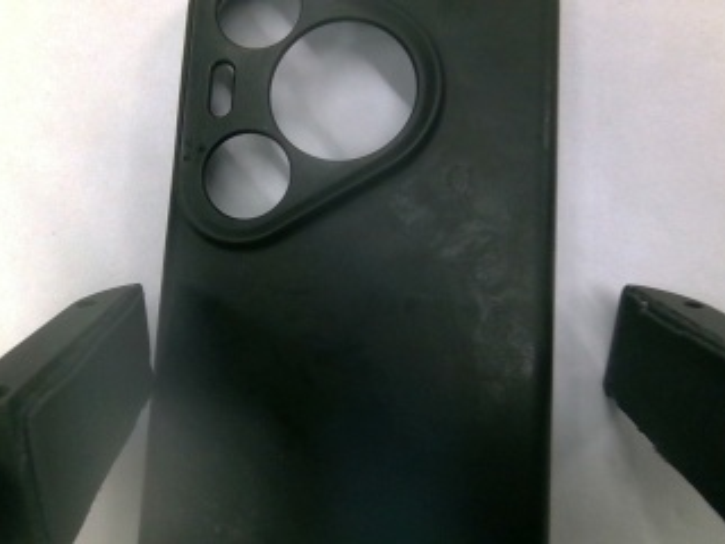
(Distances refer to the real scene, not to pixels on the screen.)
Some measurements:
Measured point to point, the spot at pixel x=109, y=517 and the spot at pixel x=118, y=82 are 0.100 m apart.
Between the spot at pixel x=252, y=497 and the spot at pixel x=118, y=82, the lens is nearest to the spot at pixel x=252, y=497.
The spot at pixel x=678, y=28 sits 0.106 m from the camera.
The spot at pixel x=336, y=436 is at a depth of 0.091 m.
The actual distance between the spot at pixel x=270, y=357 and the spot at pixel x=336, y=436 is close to 0.019 m.
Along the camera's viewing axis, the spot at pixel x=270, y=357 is 0.094 m out.
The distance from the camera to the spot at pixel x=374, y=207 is 0.095 m.
